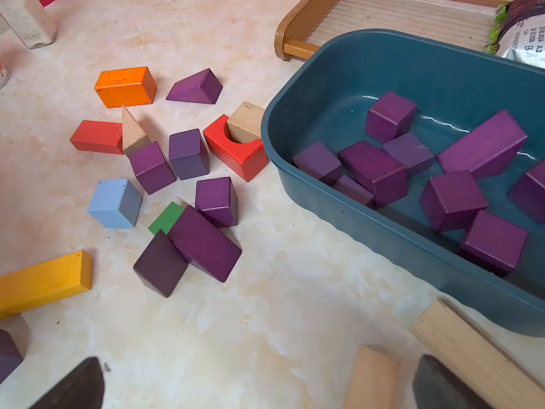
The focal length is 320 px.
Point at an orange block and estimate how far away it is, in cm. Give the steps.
Position in the image: (127, 87)
Edges: (95, 90), (155, 84)
Size in the image = sqrt((155 - 95)^2 + (90 - 84)^2) = 60 px
Real size: about 6.7 cm
Distance = focal length * real size / size in the image = 320 * 6.7 / 60 = 35.7 cm
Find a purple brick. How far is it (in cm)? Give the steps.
Position in the image: (483, 152)
Edges: (470, 132), (499, 173)
Size in the image = sqrt((499 - 470)^2 + (173 - 132)^2) = 50 px
Real size: about 3.8 cm
Distance = focal length * real size / size in the image = 320 * 3.8 / 50 = 24.3 cm
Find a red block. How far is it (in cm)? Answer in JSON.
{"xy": [98, 136], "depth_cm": 34.1}
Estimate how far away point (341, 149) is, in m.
0.30
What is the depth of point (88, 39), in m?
0.48
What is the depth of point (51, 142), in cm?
37.1
